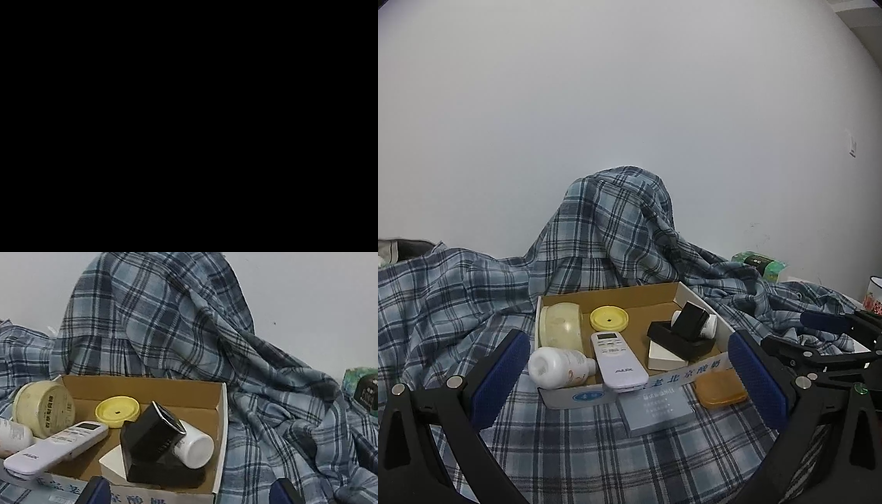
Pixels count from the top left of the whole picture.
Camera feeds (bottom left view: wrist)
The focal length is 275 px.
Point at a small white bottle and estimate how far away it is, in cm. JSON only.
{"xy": [195, 450], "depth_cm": 23.0}
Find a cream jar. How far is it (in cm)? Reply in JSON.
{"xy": [46, 407], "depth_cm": 26.9}
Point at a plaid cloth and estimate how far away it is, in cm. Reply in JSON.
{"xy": [233, 362], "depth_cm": 34.7}
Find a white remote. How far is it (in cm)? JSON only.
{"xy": [55, 452], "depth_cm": 21.9}
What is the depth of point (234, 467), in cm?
27.2
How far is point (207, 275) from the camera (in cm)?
31.5
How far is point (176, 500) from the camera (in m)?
0.200
